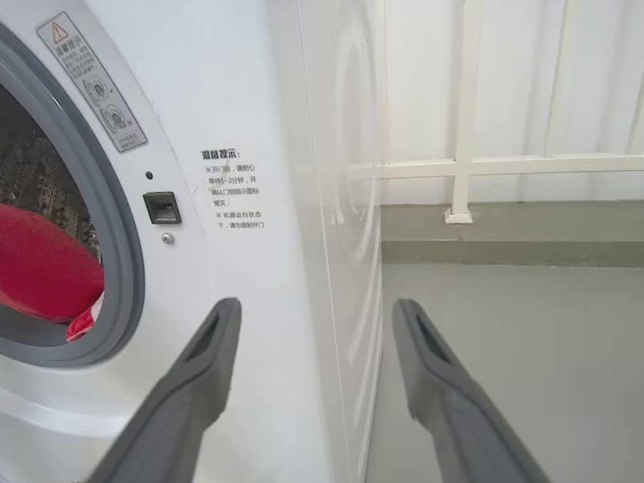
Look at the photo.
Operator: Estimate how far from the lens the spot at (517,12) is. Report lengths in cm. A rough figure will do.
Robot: 85
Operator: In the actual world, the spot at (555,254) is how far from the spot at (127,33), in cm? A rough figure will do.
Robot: 99
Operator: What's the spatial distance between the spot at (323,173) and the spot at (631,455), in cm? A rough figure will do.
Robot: 59
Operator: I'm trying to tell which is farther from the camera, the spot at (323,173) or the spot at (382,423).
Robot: spot at (382,423)
